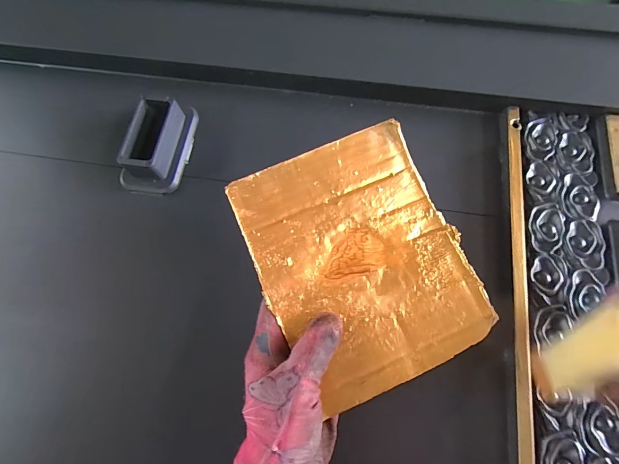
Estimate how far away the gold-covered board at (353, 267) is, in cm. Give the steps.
Edges: (307, 152), (415, 378)
True size ~ 17.8 cm
Size in pixels = sqrt((415 - 307)**2 + (378 - 152)**2) = 250 px
Focal length ~ 330 px
Depth = focal length * true size / size in pixels = 330 * 17.8 / 250 = 23.5 cm
